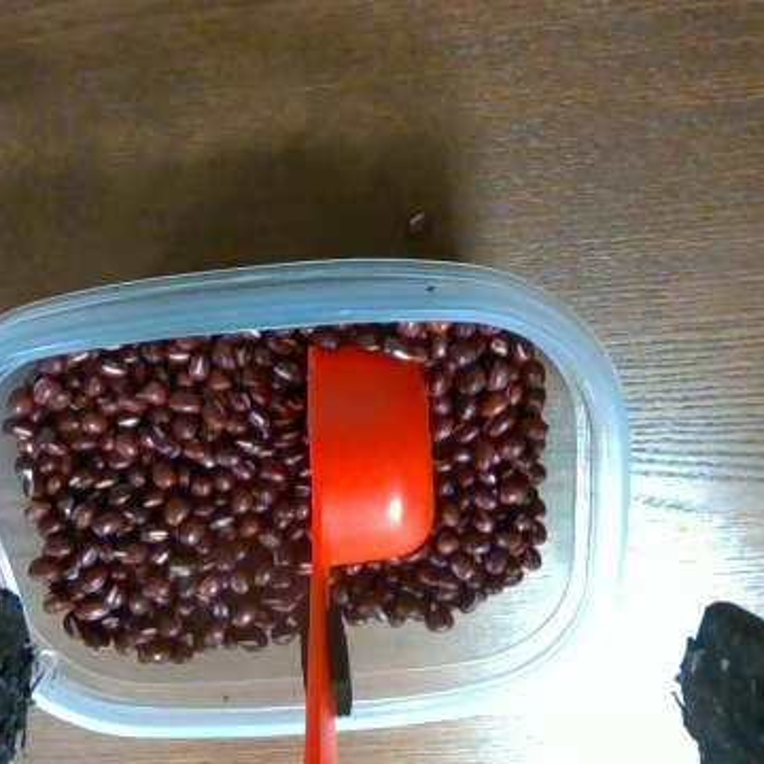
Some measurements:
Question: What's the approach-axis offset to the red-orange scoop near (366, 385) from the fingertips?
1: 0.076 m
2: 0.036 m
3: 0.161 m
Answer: 1

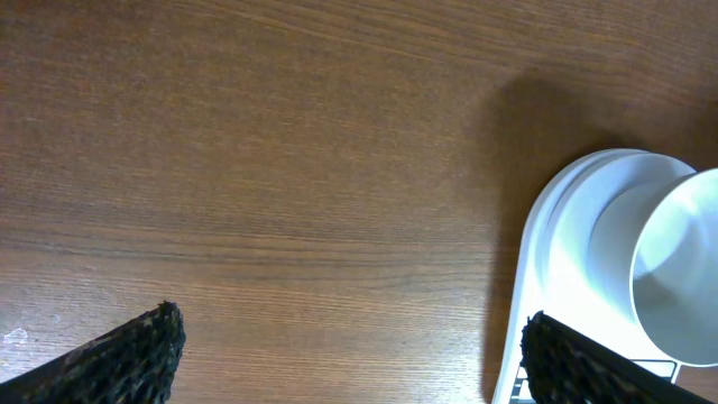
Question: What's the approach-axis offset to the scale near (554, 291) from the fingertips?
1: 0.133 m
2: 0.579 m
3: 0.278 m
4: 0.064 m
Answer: 1

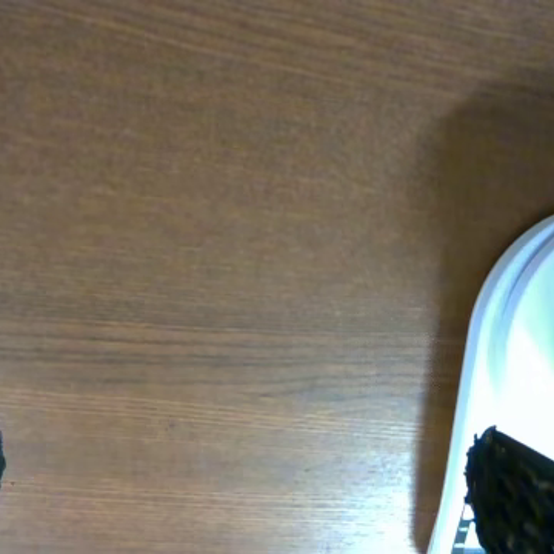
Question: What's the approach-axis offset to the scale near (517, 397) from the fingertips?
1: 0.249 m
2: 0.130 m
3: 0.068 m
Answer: 2

